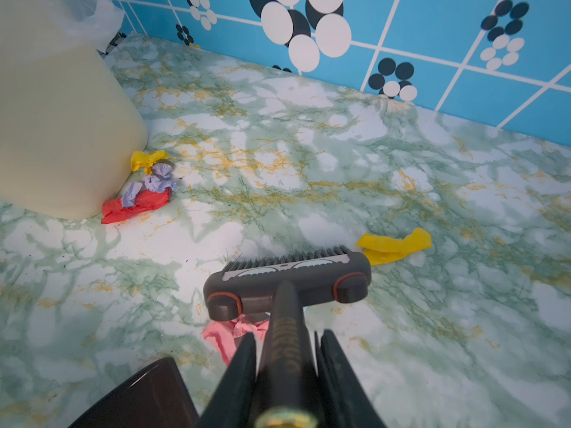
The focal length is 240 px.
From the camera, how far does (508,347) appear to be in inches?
9.65

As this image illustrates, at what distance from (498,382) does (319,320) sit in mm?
174

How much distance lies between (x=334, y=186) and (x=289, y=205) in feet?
0.222

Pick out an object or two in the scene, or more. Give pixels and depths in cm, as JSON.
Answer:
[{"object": "brush", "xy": [288, 277], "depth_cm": 18.8}]

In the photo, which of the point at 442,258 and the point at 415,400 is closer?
the point at 415,400

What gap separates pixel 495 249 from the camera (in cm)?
28.2

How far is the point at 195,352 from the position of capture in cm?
26.3

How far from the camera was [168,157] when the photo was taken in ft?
1.129

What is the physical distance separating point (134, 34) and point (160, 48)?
88 millimetres

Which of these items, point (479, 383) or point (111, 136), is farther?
point (111, 136)

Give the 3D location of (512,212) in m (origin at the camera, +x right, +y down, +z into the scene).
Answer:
(0.282, -0.002, 0.298)

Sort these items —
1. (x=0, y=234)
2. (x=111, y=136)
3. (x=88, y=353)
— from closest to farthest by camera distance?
(x=88, y=353), (x=111, y=136), (x=0, y=234)

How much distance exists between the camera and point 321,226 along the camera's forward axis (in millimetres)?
308

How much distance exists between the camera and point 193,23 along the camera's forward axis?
1.408ft

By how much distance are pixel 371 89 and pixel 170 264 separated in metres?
0.388

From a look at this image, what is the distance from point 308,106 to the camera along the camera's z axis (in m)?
0.390

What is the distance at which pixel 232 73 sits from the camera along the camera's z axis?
17.13 inches

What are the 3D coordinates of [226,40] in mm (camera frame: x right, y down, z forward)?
(-107, -298, 429)
